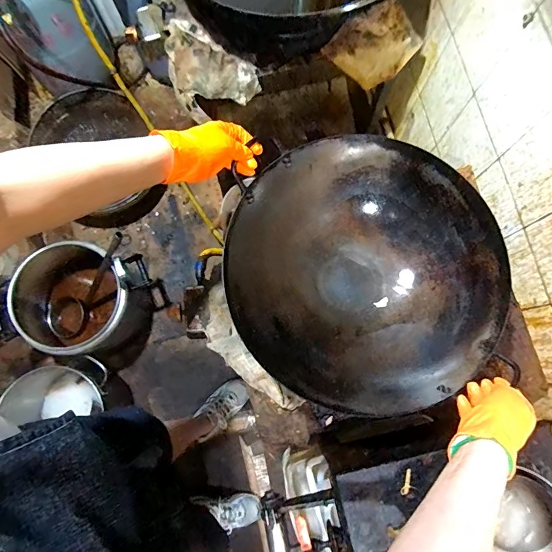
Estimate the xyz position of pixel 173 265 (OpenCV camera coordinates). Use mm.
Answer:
(-394, -42, 1488)

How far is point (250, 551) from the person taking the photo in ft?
4.825

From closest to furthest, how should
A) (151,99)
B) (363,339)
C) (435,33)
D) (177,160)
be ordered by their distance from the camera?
(177,160) < (363,339) < (435,33) < (151,99)

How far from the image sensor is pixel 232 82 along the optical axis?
0.854m

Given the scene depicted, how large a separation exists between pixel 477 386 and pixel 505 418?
0.110 meters

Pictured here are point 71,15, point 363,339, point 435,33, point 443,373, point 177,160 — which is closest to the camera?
point 177,160

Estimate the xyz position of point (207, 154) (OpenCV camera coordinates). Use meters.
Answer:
(-0.092, -0.162, 0.518)

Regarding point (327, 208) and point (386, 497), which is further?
point (327, 208)

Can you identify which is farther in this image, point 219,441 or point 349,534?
point 219,441

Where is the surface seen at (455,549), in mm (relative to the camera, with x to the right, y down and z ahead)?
(154, 233, 331)

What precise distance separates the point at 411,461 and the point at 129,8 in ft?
4.718

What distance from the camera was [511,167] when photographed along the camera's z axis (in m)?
0.744

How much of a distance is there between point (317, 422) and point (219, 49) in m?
0.812

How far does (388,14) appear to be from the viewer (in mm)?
881

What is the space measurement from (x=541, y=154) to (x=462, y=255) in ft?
0.714

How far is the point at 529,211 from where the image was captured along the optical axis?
0.723 meters

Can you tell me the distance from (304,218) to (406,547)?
1.671 ft

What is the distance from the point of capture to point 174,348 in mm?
1444

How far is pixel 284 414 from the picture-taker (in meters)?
0.711

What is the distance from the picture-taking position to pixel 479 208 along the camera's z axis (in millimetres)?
658

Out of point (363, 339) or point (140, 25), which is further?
point (140, 25)

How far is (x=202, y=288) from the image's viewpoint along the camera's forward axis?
779 mm

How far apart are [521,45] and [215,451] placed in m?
1.377
